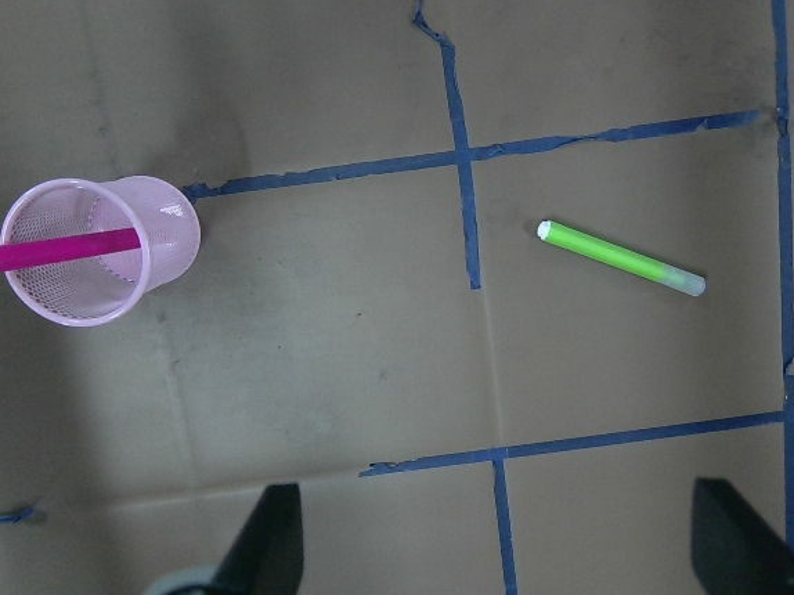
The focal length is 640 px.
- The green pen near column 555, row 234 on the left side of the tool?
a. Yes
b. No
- b
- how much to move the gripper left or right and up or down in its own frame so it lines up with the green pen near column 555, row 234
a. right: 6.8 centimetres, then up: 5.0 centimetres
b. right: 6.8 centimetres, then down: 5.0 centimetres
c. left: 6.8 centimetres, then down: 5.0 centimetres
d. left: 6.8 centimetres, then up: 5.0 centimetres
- a
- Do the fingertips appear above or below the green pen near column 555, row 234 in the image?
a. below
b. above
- a
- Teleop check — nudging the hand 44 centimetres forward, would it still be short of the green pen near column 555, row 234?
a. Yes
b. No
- b
